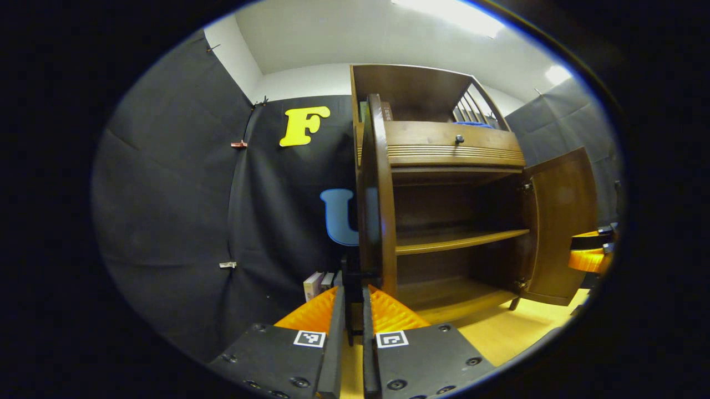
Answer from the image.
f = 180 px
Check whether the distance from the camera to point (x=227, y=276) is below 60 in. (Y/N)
Y.
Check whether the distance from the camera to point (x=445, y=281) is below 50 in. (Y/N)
Y.
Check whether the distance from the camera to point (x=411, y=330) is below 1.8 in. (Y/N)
N.
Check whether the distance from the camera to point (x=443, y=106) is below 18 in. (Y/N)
N.
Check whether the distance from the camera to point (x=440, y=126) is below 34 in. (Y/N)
Y.
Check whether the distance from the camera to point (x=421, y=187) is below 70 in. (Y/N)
Y.
